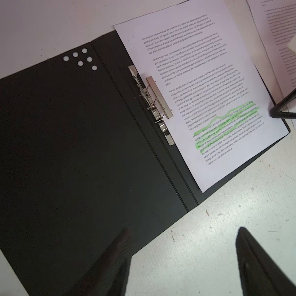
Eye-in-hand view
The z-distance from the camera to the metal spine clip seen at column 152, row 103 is 286 millimetres.
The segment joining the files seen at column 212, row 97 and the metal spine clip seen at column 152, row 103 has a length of 112 millimetres.
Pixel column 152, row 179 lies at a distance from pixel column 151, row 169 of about 15 millimetres.
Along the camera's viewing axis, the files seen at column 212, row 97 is 288 millimetres out.
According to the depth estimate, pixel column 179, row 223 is 271 millimetres from the camera.
